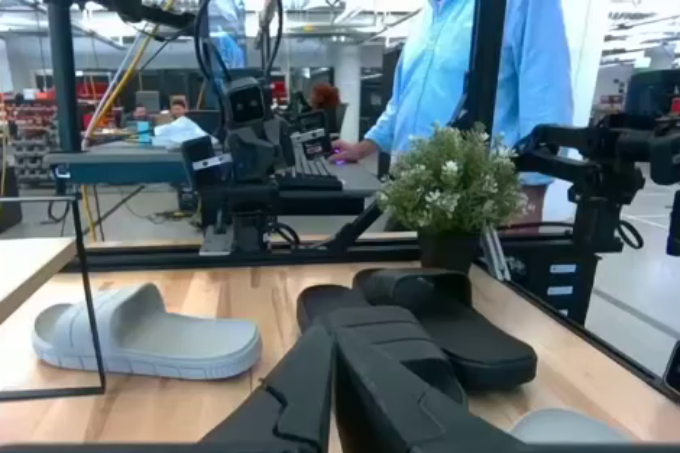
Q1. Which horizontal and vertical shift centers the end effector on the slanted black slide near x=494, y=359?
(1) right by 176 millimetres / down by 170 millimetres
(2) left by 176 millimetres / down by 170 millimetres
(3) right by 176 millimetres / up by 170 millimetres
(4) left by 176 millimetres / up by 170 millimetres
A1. 1

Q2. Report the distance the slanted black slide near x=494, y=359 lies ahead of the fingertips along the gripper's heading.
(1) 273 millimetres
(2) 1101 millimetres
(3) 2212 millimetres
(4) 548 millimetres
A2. 1

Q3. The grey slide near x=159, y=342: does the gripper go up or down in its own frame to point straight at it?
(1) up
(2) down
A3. 2

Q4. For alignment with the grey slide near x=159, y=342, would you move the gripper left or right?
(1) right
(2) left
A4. 2

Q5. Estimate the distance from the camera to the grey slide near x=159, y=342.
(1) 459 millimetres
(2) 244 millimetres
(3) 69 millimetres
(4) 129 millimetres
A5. 1

